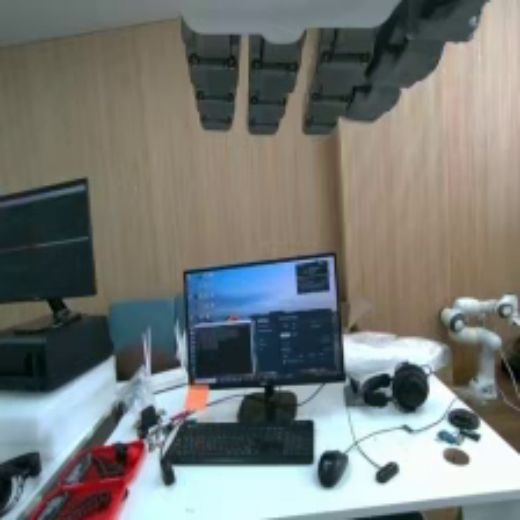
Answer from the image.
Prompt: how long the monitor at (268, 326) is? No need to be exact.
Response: 54 cm

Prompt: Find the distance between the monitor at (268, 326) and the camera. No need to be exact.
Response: 110 cm

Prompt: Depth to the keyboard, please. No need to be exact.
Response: 98 cm

